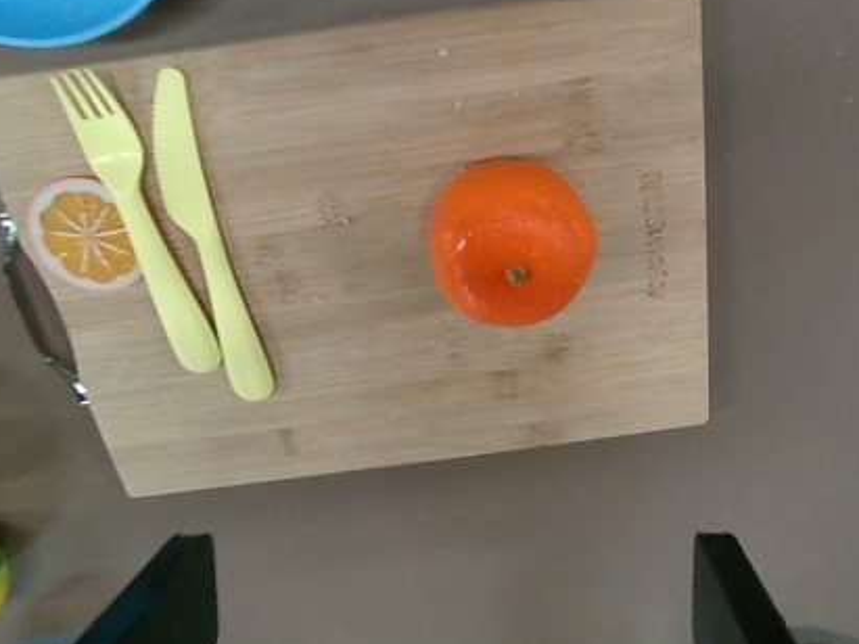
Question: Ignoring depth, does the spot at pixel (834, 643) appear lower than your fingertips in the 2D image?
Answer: yes

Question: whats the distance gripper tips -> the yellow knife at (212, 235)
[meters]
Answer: approximately 0.26 meters

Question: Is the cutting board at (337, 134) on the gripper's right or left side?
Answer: left

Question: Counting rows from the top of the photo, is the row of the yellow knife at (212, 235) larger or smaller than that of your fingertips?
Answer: smaller

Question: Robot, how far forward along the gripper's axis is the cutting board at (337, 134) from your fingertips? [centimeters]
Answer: approximately 22 centimeters

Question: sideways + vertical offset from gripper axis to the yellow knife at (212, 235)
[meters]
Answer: 0.13 meters to the left / 0.05 meters up

